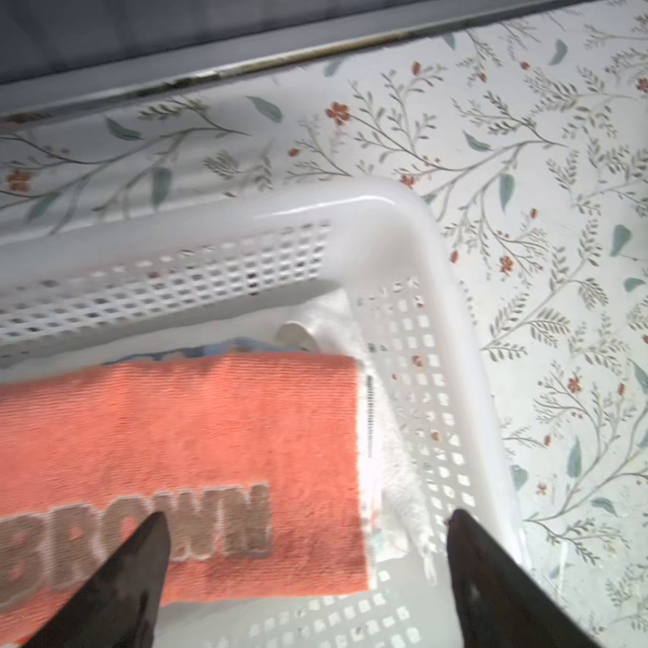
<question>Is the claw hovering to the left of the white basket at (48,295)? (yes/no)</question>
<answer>no</answer>
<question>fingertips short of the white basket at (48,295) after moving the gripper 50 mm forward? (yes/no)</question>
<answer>yes</answer>
